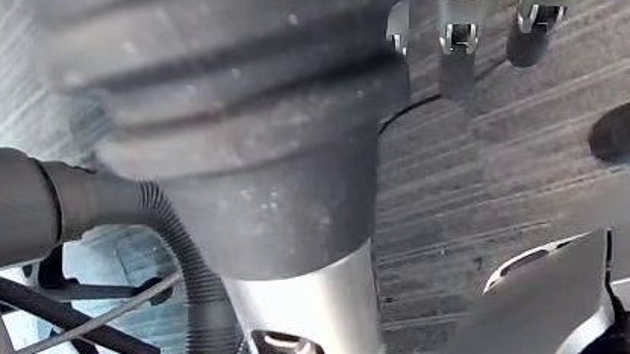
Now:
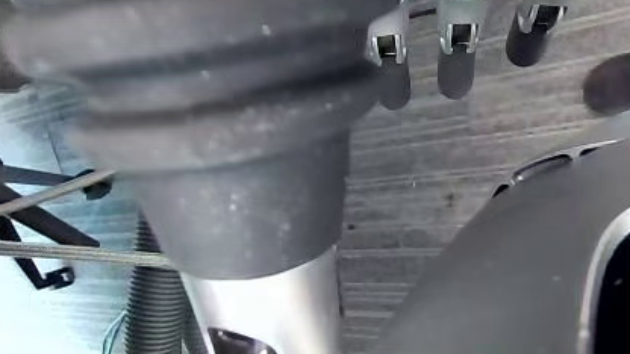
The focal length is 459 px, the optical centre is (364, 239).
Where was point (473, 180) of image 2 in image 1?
[499, 241]
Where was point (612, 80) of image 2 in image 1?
[615, 131]
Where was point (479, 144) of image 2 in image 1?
[499, 207]
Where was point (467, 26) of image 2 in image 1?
on the gripper
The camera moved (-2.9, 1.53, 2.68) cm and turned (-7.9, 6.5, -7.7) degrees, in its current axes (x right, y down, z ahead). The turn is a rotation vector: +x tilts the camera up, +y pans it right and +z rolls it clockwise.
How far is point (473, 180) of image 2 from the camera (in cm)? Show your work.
Same point in image 1: (499, 241)
Lens distortion: small
Corrected for the turn = (499, 241) rotated by (7.9, -6.5, 7.7) degrees = (448, 193)
Parallax in x = 448 - 473 = -25 px
Pixels from centre = 448 - 364 = 84 px
Depth = (focal length × move right - pixels from centre × move ahead) / parallax = (459 × (-2.9) - 84 × 2.68) / (-25) = (-1331.1 - 225.12) / (-25) = -1556.22 / (-25) = 62.2 cm
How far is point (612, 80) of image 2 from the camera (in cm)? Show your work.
Same point in image 1: (615, 131)
Lens distortion: small
Corrected for the turn = (615, 131) rotated by (7.9, -6.5, 7.7) degrees = (575, 101)
Parallax in x = 575 - 612 = -37 px
Pixels from centre = 575 - 364 = 211 px
Depth = (focal length × move right - pixels from centre × move ahead) / parallax = (459 × (-2.9) - 211 × 2.68) / (-37) = (-1331.1 - 565.48) / (-37) = -1896.58 / (-37) = 51.3 cm
